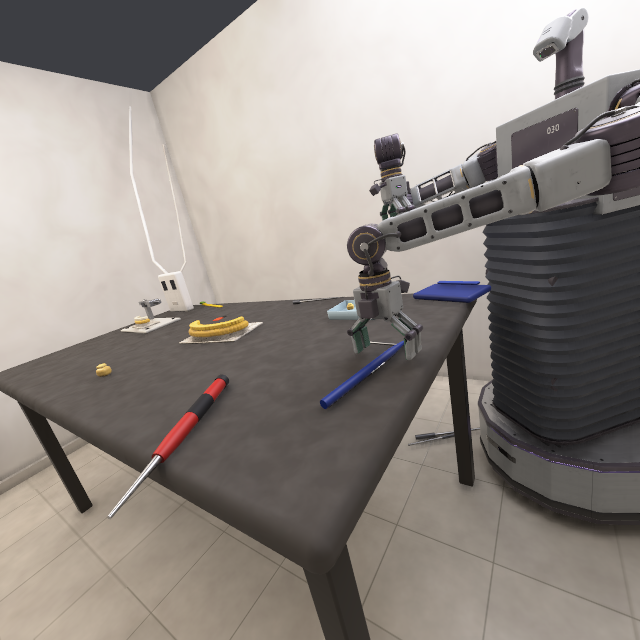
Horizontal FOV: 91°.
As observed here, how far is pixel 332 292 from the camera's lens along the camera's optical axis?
7.225ft

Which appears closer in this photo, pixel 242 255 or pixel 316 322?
pixel 316 322

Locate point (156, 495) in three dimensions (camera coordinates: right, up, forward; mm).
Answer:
(-781, -838, 1505)

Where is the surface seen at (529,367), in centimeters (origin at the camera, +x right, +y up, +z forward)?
(64.0, -14.5, 96.3)

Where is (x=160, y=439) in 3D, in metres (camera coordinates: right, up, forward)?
(-0.285, -0.214, 0.564)

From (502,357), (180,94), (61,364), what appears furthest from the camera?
(180,94)

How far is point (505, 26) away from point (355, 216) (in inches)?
39.39

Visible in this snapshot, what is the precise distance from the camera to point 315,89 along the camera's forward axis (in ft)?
5.81

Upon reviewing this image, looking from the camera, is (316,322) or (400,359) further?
(316,322)

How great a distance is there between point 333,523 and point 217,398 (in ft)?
1.33

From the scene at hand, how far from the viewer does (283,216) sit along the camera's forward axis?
2.20 metres

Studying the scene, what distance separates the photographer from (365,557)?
40.56 inches

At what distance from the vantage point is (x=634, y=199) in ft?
2.52

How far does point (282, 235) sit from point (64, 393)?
1.66 m

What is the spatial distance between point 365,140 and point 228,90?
3.515 ft

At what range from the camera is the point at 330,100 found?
5.733ft

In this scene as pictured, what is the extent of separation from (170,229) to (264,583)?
2.50 meters

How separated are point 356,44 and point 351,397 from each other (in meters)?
1.83

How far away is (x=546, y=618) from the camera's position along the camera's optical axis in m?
0.80

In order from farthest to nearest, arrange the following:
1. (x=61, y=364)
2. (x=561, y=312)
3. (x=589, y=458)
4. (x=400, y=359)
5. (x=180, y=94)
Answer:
(x=180, y=94) > (x=61, y=364) > (x=589, y=458) > (x=561, y=312) > (x=400, y=359)

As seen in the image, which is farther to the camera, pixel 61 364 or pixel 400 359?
pixel 61 364

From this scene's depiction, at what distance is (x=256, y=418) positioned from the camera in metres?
0.56

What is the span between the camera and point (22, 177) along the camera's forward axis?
1.88 metres
